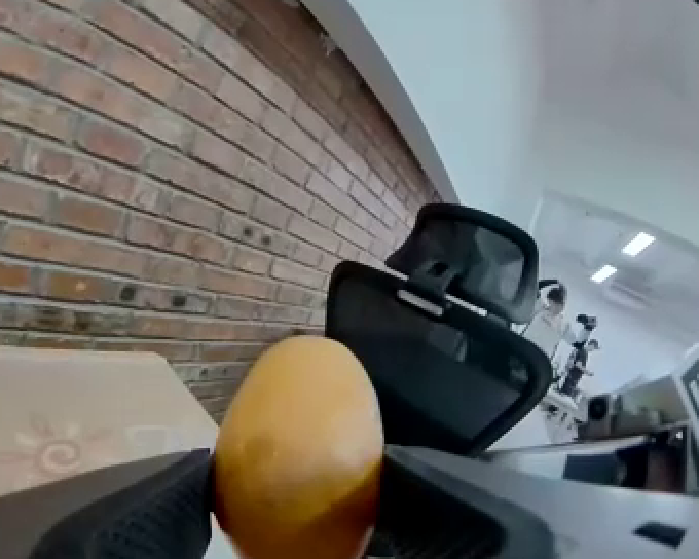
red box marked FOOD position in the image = Not visible
the surface at (241, 451) distance from lens = 79mm
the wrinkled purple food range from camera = No wrinkled purple food in this image
farthest of the food and the surface at (432, 122) = The surface at (432, 122)
